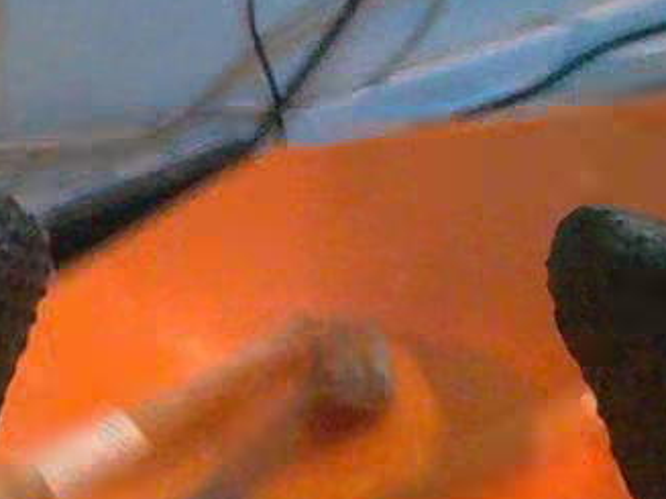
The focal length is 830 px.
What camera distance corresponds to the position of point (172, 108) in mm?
486

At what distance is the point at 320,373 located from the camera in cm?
22.4

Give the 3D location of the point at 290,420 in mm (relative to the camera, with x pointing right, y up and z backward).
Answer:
(-12, -45, -222)

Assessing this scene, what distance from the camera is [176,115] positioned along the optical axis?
0.488m

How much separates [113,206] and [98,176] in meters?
0.059

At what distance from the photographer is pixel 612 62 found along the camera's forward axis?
0.482 metres

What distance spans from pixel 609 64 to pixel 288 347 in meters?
0.332

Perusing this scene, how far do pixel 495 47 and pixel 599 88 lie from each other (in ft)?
0.207

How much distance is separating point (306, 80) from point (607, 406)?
403 millimetres

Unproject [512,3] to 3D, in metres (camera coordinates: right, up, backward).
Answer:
(0.103, 0.143, -0.482)

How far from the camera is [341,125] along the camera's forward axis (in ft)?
1.626

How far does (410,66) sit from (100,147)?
7.71 inches

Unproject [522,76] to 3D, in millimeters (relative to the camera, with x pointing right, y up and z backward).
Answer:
(109, 101, -487)

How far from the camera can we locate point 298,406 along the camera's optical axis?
0.735 feet

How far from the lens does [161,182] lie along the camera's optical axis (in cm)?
46.4

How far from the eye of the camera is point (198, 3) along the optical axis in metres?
0.460

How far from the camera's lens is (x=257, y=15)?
46.3 cm
